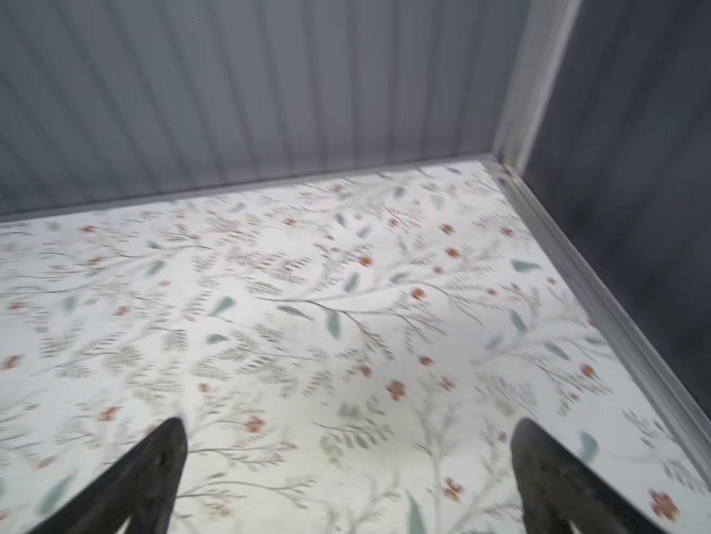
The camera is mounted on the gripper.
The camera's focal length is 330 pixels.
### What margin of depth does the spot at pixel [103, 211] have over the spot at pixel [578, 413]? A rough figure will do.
209mm behind.

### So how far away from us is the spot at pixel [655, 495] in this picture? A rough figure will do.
The spot at pixel [655, 495] sits about 245mm away.

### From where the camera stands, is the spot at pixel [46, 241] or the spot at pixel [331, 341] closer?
the spot at pixel [331, 341]

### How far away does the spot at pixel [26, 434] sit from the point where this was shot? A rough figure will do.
The spot at pixel [26, 434] sits about 293mm away.

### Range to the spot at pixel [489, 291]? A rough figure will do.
I'd estimate 363mm.

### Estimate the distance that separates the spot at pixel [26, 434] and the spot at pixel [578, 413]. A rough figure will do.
My estimate is 480mm.

